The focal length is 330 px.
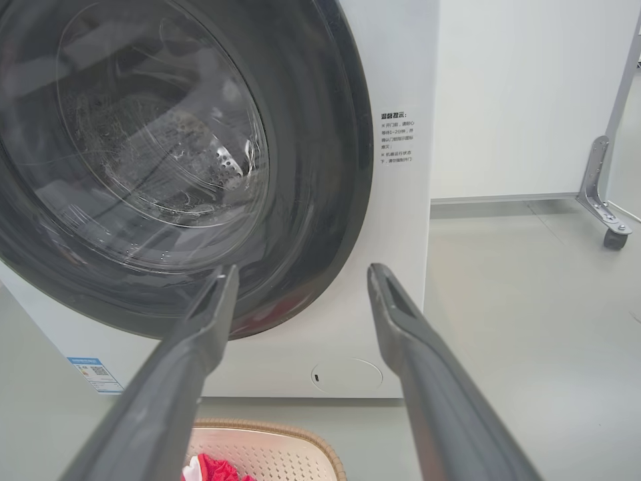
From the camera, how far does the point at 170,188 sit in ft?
1.395

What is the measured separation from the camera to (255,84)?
0.305 metres

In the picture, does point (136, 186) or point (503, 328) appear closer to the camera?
point (136, 186)

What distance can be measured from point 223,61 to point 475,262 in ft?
2.661

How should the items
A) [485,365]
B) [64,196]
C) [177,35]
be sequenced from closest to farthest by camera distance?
[177,35] < [64,196] < [485,365]

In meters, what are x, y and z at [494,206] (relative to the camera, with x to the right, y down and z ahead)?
(0.595, -0.115, 1.140)

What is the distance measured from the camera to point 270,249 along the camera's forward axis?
0.384 m

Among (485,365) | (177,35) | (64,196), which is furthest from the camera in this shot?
(485,365)

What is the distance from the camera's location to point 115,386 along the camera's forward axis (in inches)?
23.08

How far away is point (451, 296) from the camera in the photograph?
0.799 m

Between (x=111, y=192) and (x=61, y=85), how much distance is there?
13.1cm

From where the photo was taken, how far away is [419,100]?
30.8cm

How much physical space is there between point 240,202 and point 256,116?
108 millimetres

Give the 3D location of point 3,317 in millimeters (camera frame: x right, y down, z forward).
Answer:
(-989, 238, 946)

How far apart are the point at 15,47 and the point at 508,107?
971 millimetres

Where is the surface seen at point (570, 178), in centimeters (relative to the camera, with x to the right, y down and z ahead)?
(71.1, -17.8, 94.4)

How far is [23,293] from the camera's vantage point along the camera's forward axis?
480mm

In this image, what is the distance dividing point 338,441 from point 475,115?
33.47 inches

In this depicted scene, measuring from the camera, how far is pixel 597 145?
888 millimetres

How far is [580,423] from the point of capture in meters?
0.495

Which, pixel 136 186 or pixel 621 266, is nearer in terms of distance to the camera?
pixel 136 186

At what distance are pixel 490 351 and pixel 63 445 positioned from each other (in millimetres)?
847
